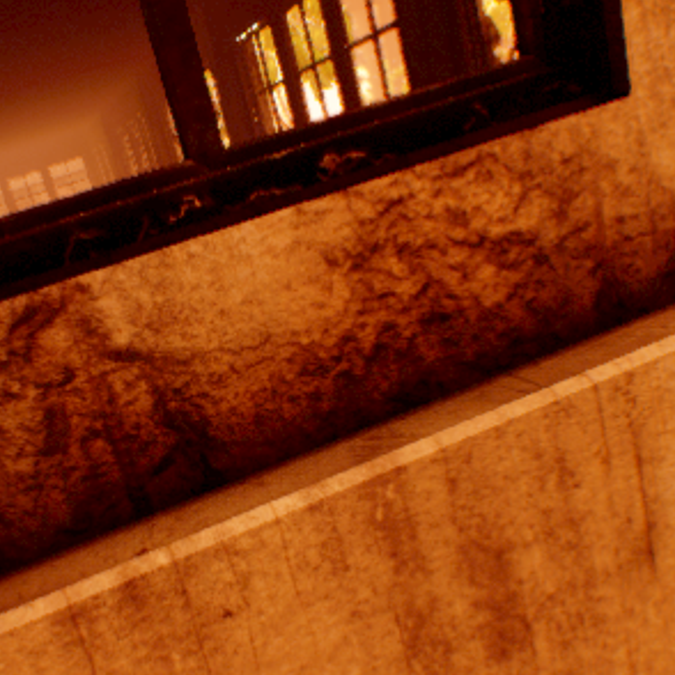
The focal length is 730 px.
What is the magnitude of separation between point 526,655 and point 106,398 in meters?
0.81

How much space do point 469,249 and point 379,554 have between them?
505 millimetres

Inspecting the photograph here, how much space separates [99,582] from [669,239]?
44.3 inches

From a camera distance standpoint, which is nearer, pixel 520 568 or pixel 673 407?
pixel 520 568

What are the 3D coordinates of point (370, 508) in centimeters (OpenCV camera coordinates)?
(4, 25, 108)

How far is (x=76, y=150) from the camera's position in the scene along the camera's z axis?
23.9m

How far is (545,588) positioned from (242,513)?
21.6 inches

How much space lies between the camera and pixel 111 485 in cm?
103

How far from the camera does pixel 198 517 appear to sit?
1020 mm

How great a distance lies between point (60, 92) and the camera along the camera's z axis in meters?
14.4

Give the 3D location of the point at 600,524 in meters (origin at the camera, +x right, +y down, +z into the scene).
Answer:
(0.42, 0.31, 1.28)

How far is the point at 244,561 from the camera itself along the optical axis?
1.00 meters

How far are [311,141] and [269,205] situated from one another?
0.50 ft

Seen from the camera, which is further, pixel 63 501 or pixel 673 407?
pixel 673 407

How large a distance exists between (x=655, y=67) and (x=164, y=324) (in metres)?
0.92

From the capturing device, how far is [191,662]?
3.22 feet

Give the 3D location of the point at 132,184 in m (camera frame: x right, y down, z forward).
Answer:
(-0.31, -0.22, 1.07)

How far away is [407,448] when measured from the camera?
1.11 m

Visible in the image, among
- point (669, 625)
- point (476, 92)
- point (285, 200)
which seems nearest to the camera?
point (285, 200)

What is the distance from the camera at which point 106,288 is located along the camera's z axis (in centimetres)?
99

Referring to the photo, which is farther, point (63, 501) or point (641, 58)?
point (641, 58)

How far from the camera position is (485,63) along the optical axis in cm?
663

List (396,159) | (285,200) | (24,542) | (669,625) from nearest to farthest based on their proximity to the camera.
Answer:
(24,542) < (285,200) < (396,159) < (669,625)
